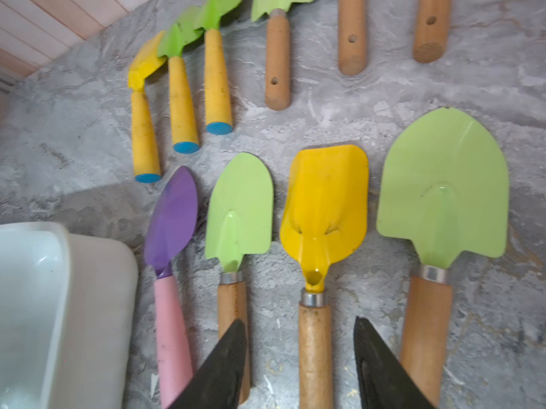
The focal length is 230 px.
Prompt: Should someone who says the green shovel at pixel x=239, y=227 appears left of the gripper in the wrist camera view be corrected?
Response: No.

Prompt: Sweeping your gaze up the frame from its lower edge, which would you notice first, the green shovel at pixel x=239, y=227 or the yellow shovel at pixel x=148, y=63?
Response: The green shovel.

